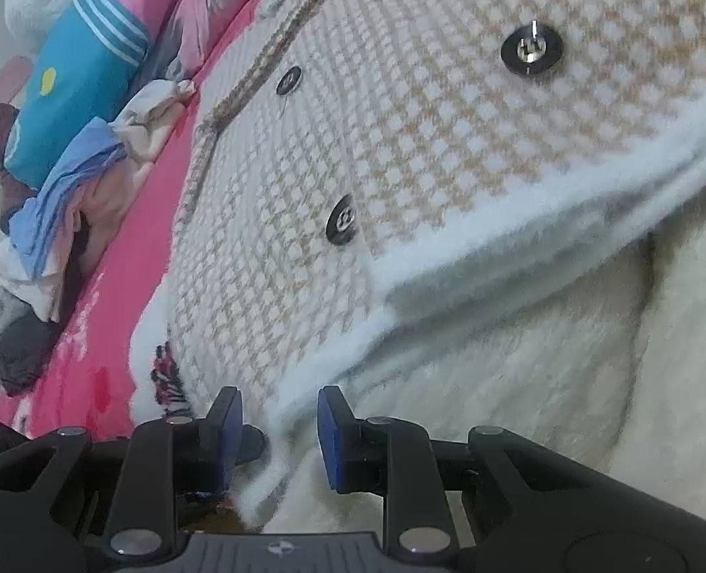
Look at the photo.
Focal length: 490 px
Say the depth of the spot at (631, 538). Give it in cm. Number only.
5.4
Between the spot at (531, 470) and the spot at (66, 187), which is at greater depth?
spot at (66, 187)
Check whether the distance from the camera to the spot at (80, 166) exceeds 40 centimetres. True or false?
true
